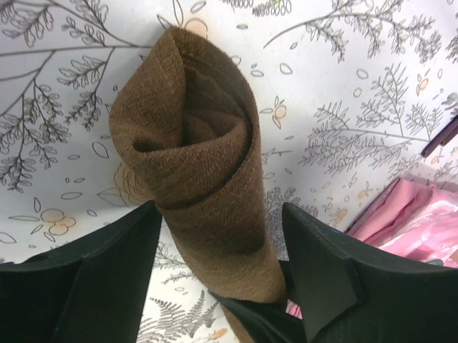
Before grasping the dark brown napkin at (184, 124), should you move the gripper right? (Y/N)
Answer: N
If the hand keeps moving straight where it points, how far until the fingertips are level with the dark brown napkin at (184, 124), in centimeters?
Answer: approx. 1.3 cm
